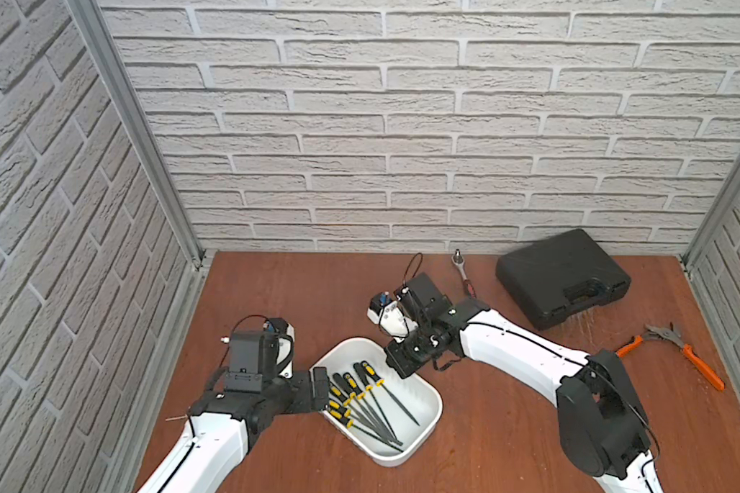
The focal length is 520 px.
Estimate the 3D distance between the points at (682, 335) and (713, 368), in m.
0.089
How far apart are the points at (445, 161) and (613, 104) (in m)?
0.336
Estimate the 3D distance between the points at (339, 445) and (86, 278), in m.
0.506
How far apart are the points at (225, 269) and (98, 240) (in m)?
0.328
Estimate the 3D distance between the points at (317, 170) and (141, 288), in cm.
42.4
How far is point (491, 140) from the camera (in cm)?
104.4
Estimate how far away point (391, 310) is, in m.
0.903
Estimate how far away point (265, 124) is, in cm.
101.7
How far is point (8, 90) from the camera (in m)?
0.690
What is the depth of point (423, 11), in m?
0.852
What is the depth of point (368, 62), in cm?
91.9
